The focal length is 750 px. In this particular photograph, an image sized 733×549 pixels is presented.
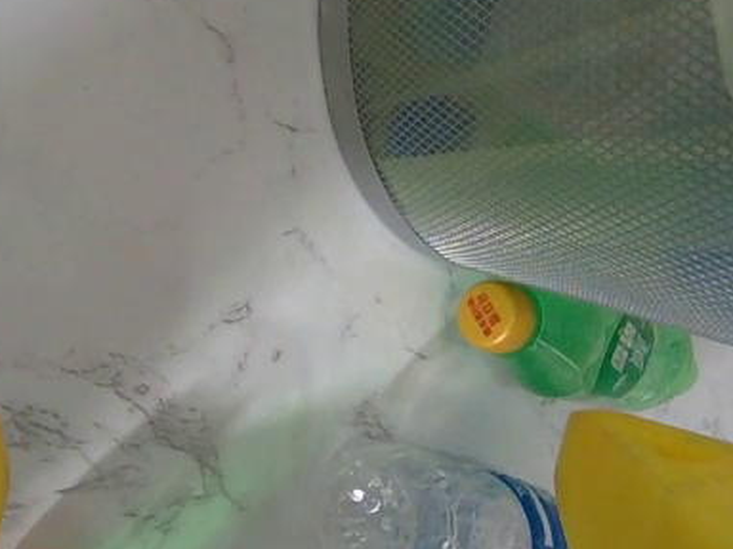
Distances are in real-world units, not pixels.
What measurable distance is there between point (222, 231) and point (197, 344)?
4.1cm

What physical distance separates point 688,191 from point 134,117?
0.160 m

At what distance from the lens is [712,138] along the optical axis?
181 millimetres

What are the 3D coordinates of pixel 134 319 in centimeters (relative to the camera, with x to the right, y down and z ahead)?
(-7.7, 1.5, 24.2)

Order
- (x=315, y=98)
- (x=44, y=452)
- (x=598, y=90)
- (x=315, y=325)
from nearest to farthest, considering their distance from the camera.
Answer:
(x=598, y=90), (x=44, y=452), (x=315, y=98), (x=315, y=325)

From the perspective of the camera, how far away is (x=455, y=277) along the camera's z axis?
35.7 cm

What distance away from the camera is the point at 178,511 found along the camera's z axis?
26.9 cm

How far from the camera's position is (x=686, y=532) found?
72mm

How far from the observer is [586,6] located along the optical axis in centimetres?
19.4

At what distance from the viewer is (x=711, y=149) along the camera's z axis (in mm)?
183

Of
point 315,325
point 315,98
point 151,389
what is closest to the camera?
point 151,389

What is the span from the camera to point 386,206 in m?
0.303

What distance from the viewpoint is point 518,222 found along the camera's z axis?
0.251m

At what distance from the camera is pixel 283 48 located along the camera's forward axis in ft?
0.873

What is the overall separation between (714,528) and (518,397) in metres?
0.347

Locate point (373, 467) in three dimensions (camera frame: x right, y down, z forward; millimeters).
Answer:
(2, 76, 307)

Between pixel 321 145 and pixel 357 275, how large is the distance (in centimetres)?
5.8

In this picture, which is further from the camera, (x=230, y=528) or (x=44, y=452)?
(x=230, y=528)

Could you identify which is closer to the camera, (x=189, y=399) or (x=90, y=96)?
(x=90, y=96)

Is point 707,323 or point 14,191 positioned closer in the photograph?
point 14,191

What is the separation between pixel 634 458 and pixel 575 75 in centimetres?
14.4

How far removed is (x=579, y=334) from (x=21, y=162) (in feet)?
0.804

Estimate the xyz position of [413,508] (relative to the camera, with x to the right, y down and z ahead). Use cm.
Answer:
(1.7, 8.9, 30.0)
